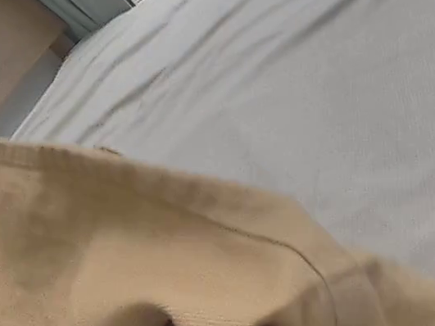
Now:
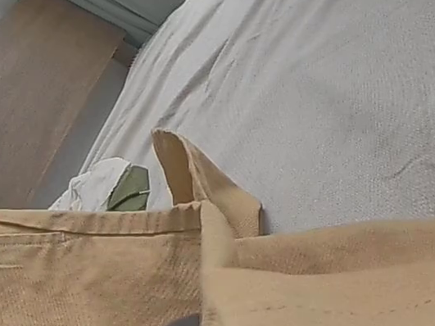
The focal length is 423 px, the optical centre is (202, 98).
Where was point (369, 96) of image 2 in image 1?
[276, 159]
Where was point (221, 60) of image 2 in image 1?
[157, 84]
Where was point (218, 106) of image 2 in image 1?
[147, 128]
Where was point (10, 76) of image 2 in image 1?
out of view
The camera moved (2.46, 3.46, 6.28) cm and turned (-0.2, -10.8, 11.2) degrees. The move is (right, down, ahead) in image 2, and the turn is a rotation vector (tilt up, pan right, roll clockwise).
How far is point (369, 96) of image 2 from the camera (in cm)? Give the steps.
Same point in image 1: (276, 159)
Lens distortion: too large to triangulate
Depth ≈ 29.8 cm
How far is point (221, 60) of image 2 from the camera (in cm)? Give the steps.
Same point in image 1: (157, 84)
Lens distortion: small
Corrected for the turn = (157, 84) rotated by (0.2, 10.8, -11.2) degrees = (234, 84)
Disparity in y = 84 - 60 = 24 px
Pixels from centre = 84 - 98 = -14 px
Depth = (focal length × move down - pixels from centre × move ahead) / disparity = (423 × 3.46 - (-14) × 6.28) / 24 = (1463.58 - (-87.92)) / 24 = 1551.5 / 24 = 64.6 cm
